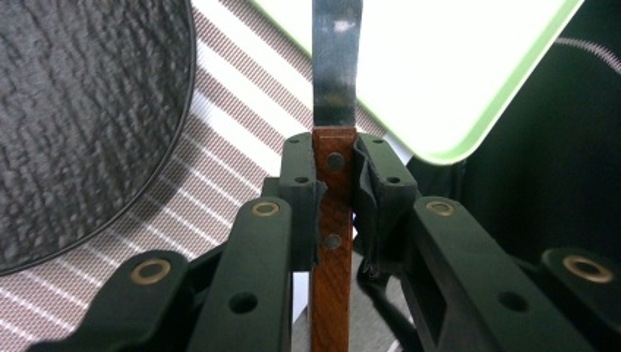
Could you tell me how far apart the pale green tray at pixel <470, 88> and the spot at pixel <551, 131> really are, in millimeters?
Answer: 87mm
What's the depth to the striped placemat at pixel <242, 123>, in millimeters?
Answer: 180mm
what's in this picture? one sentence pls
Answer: A dark gripper is holding a flat metal utensil by its wooden handle above a striped mat, with a round black textured item and a pale green-edged tray nearby.
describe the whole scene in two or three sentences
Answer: A wrist camera view shows two dark gripper jaws closed on the brown wooden handle of a utensil with a flat metal blade. On the left, a round black item with a rough textured surface sits on a striped mat. At the upper right is a white tray or board with a pale green edge, next to some dark fabric.
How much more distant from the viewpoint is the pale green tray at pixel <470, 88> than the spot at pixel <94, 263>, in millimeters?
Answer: 52mm
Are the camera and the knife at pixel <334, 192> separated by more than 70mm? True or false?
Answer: true
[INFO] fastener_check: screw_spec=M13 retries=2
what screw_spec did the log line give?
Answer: The screw_spec was M13.
